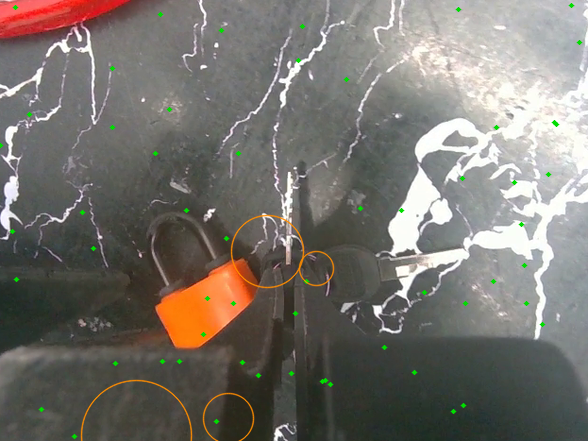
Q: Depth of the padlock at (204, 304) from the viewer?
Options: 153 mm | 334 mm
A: 153 mm
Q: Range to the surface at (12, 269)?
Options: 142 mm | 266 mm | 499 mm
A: 142 mm
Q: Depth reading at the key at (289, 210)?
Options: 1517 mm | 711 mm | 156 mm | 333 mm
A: 156 mm
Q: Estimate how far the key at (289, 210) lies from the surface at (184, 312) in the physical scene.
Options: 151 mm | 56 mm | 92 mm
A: 56 mm
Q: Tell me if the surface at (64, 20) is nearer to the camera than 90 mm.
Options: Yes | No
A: No
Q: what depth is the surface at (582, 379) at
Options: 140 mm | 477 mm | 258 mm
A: 140 mm
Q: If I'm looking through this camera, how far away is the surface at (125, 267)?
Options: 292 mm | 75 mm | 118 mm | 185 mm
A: 185 mm
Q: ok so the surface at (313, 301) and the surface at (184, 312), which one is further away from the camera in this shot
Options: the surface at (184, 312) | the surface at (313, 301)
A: the surface at (184, 312)
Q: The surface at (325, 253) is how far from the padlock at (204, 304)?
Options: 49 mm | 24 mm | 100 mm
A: 49 mm
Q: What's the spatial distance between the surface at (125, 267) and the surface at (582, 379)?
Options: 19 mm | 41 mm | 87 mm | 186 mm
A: 186 mm
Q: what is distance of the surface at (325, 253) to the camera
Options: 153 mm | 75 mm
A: 153 mm
